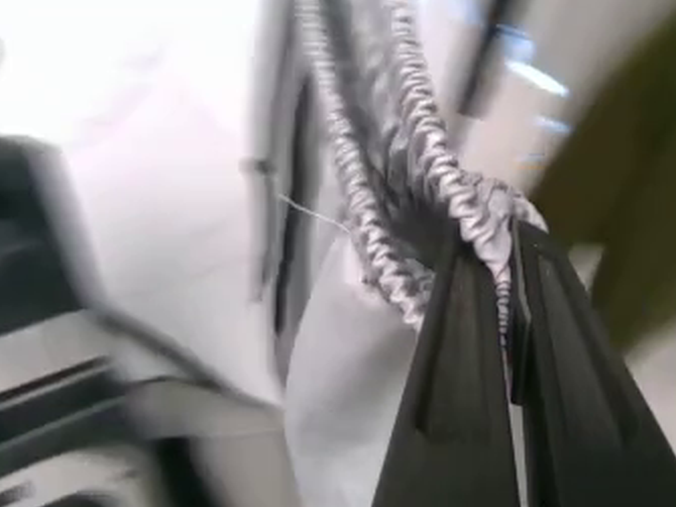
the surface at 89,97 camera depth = 1.4 m
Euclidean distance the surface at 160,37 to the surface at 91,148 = 0.4 m
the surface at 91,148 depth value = 1.4 m
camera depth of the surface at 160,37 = 1.6 m
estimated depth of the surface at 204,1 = 1.7 m
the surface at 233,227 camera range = 1.3 m
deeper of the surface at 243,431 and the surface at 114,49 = The surface at 114,49
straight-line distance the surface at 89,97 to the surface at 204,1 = 0.4 m
